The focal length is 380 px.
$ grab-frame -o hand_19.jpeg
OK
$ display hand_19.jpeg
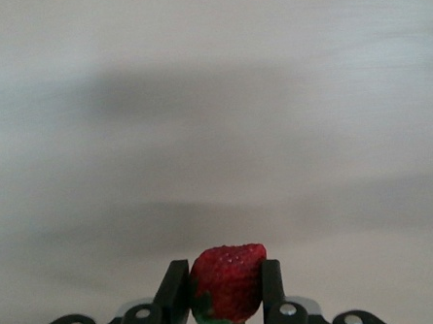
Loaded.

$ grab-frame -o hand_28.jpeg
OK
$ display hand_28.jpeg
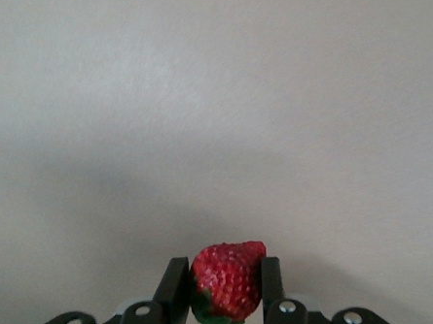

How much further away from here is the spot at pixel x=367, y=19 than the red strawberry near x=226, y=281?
Depth difference is 6.4 cm.
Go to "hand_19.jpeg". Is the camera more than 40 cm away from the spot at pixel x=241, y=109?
No.
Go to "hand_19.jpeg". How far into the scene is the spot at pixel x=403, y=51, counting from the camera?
20.5 cm.
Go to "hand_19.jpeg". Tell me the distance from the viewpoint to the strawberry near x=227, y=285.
Maybe 14.4 cm.
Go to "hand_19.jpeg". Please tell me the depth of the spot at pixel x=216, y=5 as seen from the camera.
It's about 21.2 cm away.
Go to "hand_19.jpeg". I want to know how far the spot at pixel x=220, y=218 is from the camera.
It's roughly 24.4 cm from the lens.
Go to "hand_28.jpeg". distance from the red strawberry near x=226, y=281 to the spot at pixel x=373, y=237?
It comes to 10.2 cm.
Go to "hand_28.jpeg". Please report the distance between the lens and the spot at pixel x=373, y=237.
20.3 cm.
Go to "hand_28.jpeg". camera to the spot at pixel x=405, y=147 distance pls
I'd say 19.9 cm.
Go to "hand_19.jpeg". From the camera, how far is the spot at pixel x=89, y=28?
It's about 22.4 cm away.
